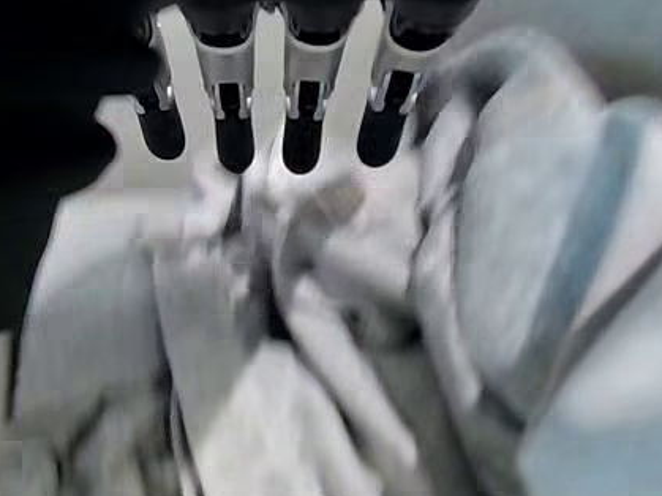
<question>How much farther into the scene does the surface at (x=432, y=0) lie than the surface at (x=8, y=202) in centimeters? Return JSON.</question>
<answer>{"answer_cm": 2.7}</answer>
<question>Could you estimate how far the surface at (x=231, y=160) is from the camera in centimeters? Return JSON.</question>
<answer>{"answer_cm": 15.4}</answer>
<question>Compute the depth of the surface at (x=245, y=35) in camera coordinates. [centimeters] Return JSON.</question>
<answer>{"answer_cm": 11.9}</answer>
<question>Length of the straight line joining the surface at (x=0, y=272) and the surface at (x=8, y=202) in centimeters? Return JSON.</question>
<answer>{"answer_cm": 1.1}</answer>
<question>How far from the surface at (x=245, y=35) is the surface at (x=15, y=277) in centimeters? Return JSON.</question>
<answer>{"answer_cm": 8.5}</answer>
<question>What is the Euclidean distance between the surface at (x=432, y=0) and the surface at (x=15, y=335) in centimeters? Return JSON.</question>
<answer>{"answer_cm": 7.9}</answer>
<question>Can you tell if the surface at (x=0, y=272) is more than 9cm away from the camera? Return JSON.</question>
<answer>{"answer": false}</answer>
